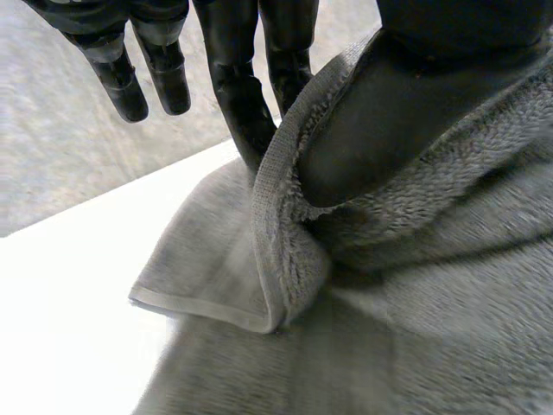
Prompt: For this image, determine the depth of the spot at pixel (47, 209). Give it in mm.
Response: around 571 millimeters

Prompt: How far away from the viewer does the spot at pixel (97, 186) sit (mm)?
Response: around 606 millimeters

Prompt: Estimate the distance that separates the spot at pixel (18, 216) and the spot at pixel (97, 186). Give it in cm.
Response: around 12.7 centimeters

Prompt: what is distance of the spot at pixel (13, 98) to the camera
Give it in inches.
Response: around 20.5 inches

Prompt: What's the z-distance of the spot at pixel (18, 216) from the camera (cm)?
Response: around 55.2 centimeters

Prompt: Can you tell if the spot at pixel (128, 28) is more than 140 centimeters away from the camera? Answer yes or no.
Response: no

